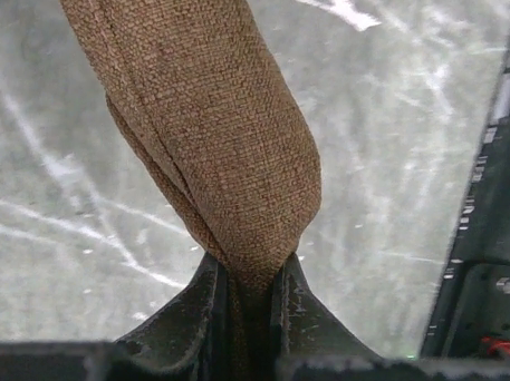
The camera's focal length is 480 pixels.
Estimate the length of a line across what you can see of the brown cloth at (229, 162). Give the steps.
Actual span: about 4.0 cm
Endpoints: (161, 189), (308, 132)
Span in the image = sqrt((308 - 161)^2 + (189 - 132)^2) = 158 px
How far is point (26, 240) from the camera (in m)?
0.25
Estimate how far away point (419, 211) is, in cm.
33.2
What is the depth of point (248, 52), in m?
0.11
